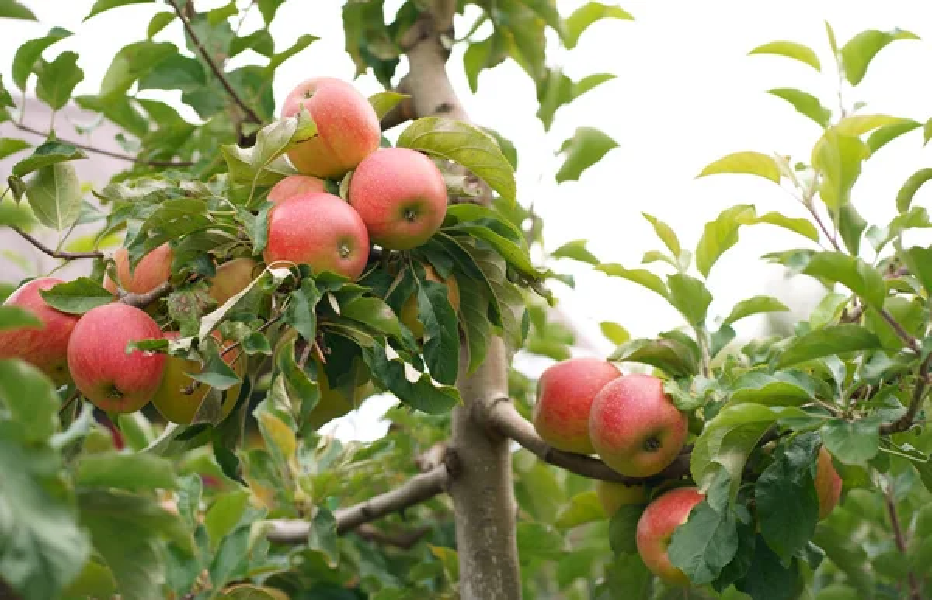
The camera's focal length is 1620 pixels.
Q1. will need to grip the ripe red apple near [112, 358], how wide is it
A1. around 6.8 cm

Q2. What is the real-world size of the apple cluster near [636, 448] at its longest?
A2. around 23.7 cm

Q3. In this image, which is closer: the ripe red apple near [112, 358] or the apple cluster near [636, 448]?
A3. the ripe red apple

